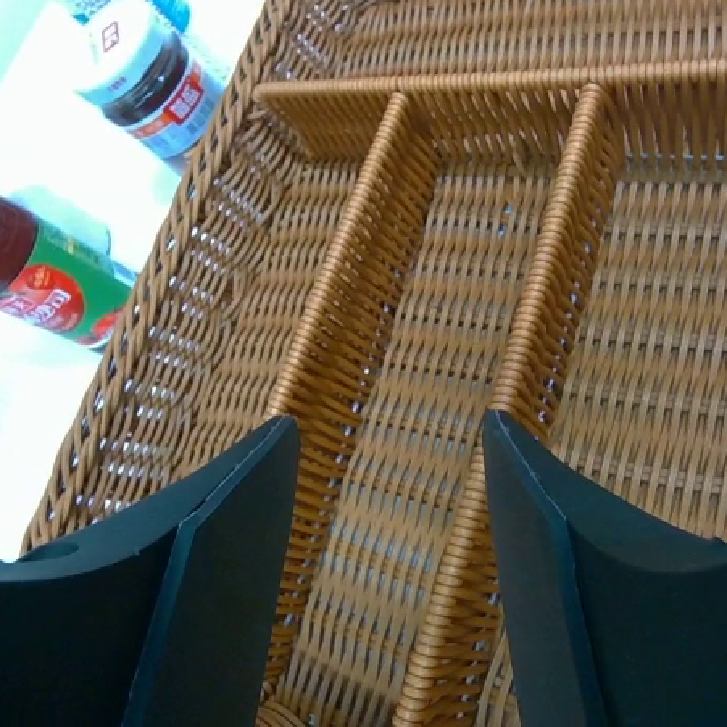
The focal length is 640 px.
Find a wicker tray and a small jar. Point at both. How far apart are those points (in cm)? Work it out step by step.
Wicker tray: at (595, 195), depth ~ 24.2 cm
Small jar: at (147, 83), depth ~ 32.7 cm
Gap across the image ~ 22.2 cm
Depth gap = 32.7 - 24.2 = 8.5 cm
Total distance = sqrt(gap across the image**2 + depth gap**2) = sqrt(22.2**2 + 8.5**2) = 23.8 cm
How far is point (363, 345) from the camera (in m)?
0.273
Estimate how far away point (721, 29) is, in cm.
27.4
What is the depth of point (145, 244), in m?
0.405
